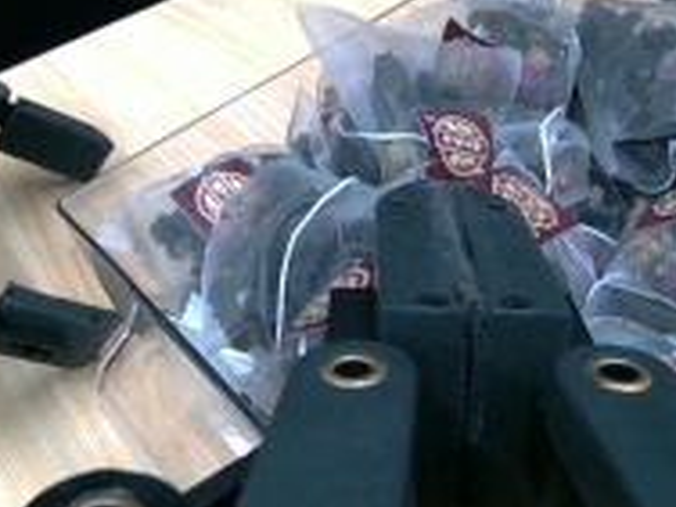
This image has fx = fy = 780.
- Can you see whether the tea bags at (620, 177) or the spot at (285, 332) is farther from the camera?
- the tea bags at (620, 177)
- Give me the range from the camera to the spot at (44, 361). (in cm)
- about 25.0 cm
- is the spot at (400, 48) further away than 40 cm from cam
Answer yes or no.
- no
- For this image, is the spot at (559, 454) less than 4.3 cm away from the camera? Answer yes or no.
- no
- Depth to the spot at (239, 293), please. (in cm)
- about 15.9 cm
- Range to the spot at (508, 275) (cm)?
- about 8.9 cm
